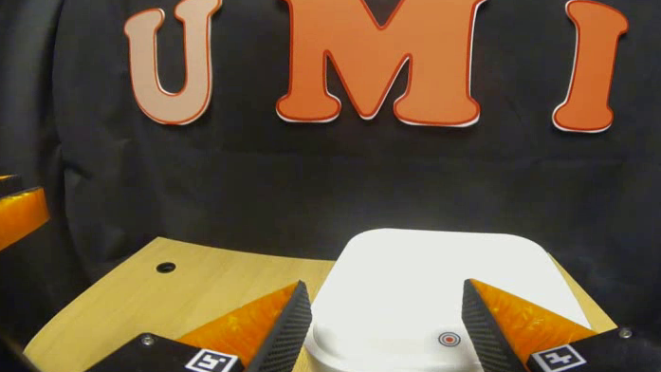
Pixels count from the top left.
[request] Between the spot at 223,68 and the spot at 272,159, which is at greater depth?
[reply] the spot at 272,159
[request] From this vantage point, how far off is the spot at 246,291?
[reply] roughly 26.1 in
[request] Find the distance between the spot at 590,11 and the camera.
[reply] roughly 11.5 in
